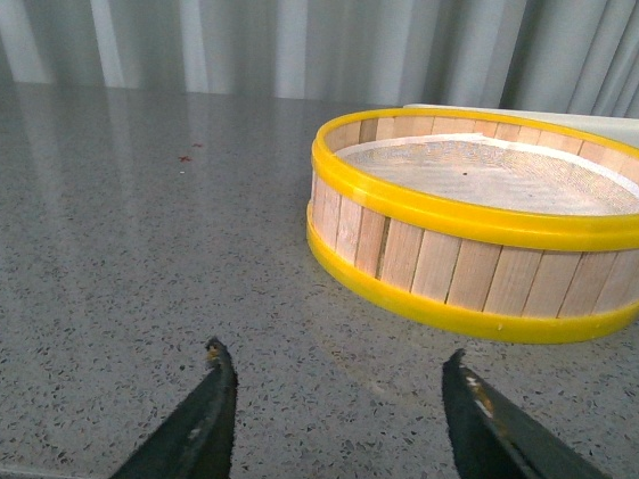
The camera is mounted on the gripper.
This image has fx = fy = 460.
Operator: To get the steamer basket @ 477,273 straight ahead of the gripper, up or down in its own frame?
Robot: Down.
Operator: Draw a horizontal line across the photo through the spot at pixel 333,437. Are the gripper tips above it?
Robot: Yes.
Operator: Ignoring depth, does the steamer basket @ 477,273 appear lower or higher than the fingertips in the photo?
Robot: Higher.
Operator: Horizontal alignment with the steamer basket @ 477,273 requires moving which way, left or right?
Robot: Right.
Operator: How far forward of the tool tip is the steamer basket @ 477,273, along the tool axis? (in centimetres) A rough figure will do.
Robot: Roughly 11 centimetres.
